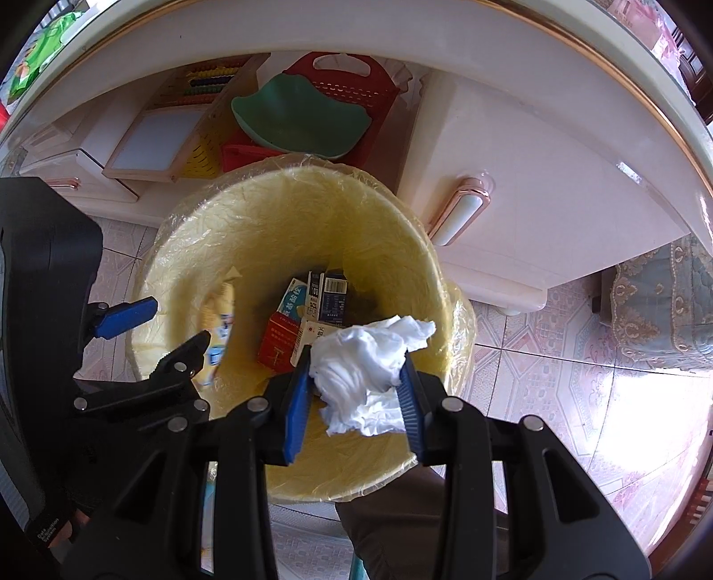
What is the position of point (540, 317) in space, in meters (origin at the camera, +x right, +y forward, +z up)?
(0.377, 0.468, -0.064)

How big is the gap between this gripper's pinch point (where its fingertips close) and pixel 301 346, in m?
0.201

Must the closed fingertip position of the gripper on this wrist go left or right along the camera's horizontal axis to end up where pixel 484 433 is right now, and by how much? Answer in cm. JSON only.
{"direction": "right", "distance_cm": 3.3}

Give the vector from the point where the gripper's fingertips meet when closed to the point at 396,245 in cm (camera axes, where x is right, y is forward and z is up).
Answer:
(3.0, 8.0, 6.8)

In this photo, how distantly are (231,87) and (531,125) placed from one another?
0.416 m

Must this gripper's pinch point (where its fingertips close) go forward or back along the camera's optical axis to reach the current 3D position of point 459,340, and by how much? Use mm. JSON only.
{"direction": "forward", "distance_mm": 38}

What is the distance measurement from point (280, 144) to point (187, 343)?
34.3 centimetres

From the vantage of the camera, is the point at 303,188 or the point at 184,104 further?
the point at 184,104

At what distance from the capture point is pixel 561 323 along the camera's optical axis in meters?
0.466

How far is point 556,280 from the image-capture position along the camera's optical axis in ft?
1.014

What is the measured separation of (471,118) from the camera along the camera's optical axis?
12.4 centimetres

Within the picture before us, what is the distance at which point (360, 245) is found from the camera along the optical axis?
0.255 metres

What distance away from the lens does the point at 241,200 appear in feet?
0.671

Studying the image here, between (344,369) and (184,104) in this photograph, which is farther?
(184,104)

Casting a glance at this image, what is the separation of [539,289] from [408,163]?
316 millimetres

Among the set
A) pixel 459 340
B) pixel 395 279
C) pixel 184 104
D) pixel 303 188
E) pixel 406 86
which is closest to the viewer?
pixel 459 340

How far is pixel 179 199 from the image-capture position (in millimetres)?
393

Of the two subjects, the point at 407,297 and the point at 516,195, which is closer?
the point at 516,195

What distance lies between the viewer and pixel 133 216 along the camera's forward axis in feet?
1.307

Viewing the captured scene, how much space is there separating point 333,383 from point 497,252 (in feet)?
0.866

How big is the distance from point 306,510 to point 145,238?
0.678 meters

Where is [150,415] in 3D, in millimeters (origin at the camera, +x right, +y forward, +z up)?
(-86, 80, -54)

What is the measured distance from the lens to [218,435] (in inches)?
2.54

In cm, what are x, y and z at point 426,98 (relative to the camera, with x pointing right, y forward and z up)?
(4.0, 12.6, 10.7)

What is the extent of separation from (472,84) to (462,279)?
0.295 metres

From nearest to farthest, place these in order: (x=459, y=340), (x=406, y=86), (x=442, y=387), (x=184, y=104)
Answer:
(x=442, y=387)
(x=459, y=340)
(x=184, y=104)
(x=406, y=86)

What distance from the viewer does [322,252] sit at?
0.322 m
